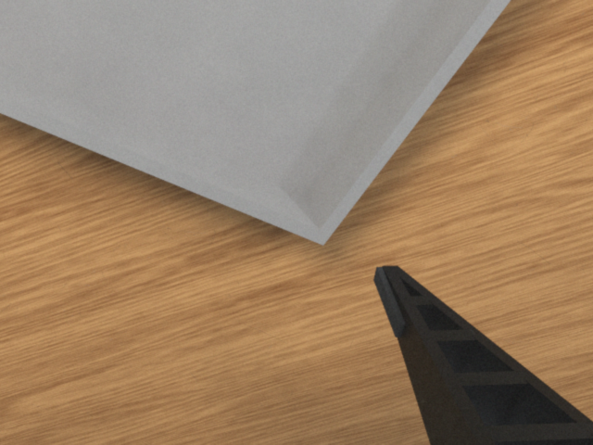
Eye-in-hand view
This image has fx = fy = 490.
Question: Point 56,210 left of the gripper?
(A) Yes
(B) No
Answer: A

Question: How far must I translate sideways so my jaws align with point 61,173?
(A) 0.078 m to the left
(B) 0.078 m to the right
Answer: A

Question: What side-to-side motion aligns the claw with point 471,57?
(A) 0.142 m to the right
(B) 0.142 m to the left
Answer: A

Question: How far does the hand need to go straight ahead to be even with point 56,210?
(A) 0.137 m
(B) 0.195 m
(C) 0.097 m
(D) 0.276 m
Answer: A

